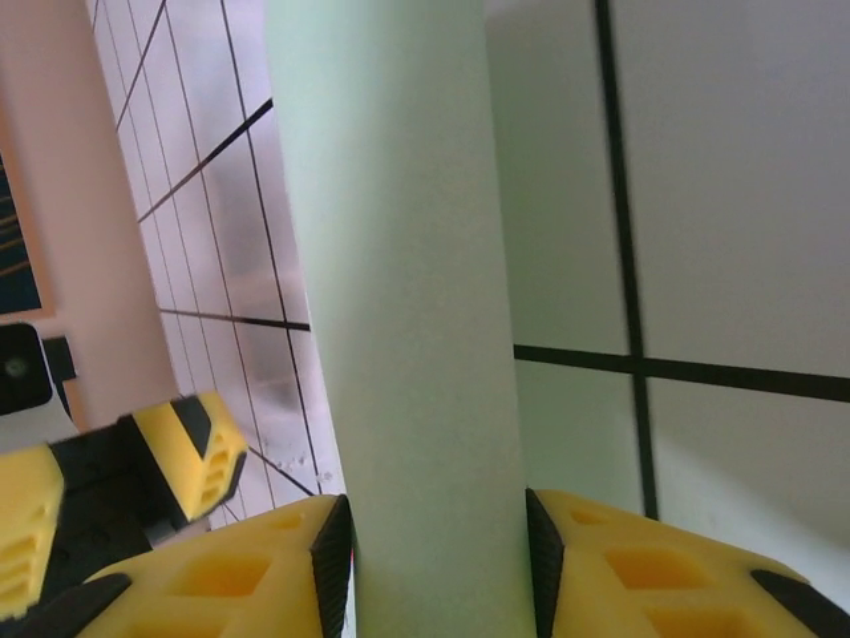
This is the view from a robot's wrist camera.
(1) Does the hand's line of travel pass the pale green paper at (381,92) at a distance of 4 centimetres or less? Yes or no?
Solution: No
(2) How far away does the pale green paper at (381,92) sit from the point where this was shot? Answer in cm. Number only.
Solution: 7
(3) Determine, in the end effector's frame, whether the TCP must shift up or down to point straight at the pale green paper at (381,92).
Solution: up
